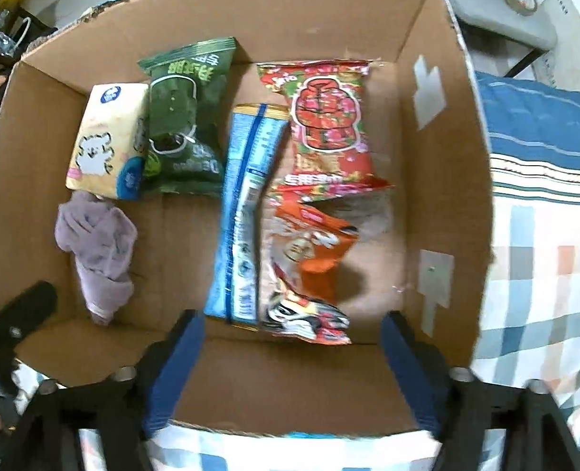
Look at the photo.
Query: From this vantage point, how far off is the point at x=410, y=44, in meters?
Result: 0.172 m
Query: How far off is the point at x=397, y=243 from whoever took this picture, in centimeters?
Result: 21.4 cm
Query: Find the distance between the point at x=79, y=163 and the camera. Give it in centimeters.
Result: 18.9 cm
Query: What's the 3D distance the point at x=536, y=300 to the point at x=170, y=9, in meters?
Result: 0.390 m
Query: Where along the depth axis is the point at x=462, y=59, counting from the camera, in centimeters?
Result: 11.2 cm
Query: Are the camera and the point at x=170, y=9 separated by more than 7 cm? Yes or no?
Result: yes
